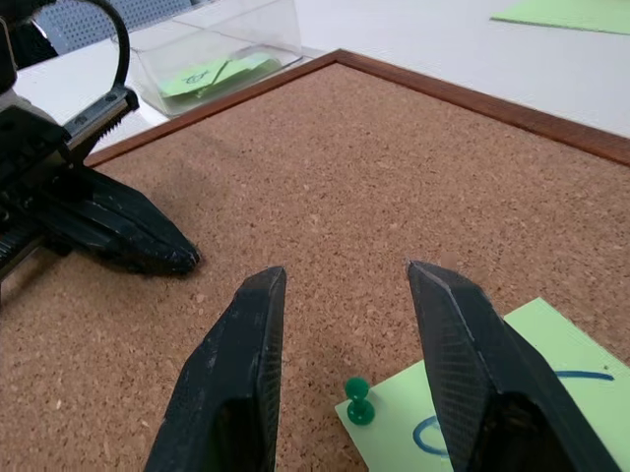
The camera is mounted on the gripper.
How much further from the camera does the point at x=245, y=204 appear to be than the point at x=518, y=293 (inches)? About 2.5 inches.
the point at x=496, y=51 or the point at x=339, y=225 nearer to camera The point at x=339, y=225.
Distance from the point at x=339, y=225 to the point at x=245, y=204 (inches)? About 2.1 inches.
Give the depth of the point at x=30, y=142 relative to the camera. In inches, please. About 6.2 inches.
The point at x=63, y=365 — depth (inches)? About 5.6 inches.
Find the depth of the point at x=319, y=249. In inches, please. About 6.4 inches.
